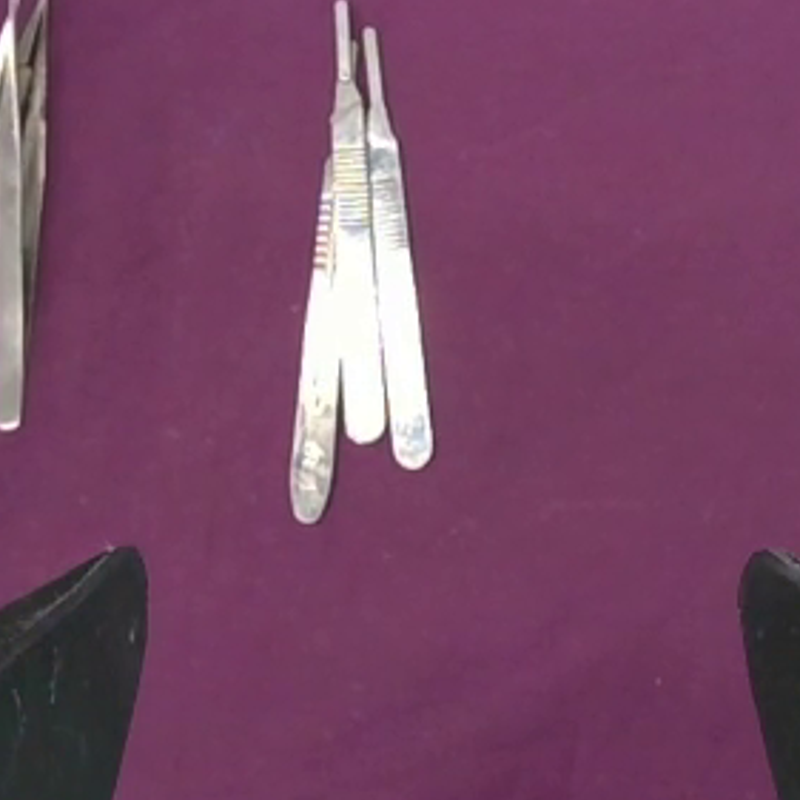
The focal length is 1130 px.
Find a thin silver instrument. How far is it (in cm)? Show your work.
Position in the image: (402, 334)
Opposite edges: (366, 29), (415, 468)
Size in pixels = sqrt((415 - 366)^2 + (468 - 29)^2) = 442 px
Physical size ≈ 12.4 cm
Depth = focal length * physical size / size in pixels = 1130 * 12.4 / 442 = 31.7 cm
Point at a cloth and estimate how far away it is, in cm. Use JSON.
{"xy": [451, 704], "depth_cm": 29.9}
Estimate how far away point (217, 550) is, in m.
0.315
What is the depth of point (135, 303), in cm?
32.4
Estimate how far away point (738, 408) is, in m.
0.288
